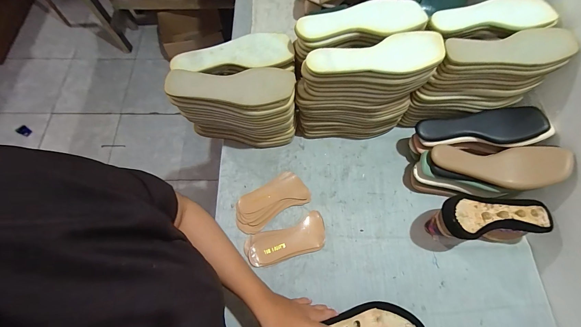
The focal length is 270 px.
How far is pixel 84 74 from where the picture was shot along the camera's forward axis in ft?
5.218

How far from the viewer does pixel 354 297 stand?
1.771 ft

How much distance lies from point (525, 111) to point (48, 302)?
765 mm

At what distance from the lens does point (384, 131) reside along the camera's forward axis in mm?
659

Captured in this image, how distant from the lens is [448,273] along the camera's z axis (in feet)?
1.829

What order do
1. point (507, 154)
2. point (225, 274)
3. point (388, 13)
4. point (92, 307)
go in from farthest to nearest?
point (507, 154), point (388, 13), point (225, 274), point (92, 307)

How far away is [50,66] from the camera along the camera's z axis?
62.60 inches

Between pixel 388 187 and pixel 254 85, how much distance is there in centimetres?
38.8

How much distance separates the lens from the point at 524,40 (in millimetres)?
495

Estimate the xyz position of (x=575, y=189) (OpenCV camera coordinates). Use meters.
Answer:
(0.533, 0.048, 0.498)

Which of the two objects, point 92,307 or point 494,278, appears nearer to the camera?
point 92,307

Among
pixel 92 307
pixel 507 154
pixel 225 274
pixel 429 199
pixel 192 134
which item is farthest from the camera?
pixel 192 134

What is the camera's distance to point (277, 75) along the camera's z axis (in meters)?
0.522

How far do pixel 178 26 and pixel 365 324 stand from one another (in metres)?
1.912

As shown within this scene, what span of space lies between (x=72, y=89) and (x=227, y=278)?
174.1 cm

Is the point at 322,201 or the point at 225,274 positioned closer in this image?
the point at 225,274

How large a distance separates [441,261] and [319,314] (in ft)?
0.970

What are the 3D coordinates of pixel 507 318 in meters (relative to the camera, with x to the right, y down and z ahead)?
(0.435, 0.309, 0.534)

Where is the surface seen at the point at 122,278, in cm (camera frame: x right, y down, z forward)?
(-13.4, 9.1, 21.2)

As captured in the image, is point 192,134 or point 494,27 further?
point 192,134

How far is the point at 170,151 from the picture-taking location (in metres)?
1.530

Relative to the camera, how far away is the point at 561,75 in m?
0.517

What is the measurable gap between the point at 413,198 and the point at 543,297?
312 mm
